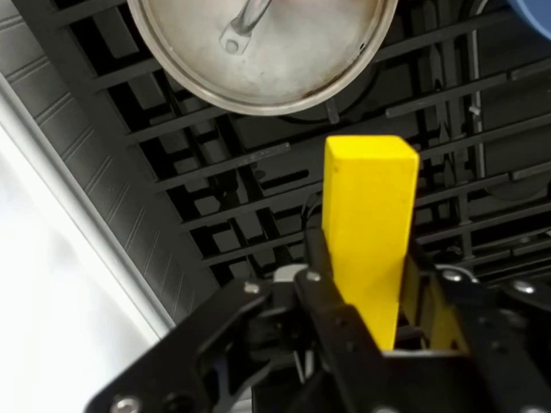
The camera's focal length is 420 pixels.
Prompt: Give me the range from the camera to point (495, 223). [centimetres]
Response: About 42.5 centimetres from the camera.

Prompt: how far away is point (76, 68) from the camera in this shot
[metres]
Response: It's about 0.330 metres away.

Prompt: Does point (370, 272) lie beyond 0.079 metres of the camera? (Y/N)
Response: Y

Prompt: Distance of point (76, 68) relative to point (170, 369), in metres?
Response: Straight line: 0.309 metres.

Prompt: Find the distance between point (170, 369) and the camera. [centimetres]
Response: That's 8.9 centimetres.

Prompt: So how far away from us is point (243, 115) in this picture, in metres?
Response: About 0.367 metres from the camera.

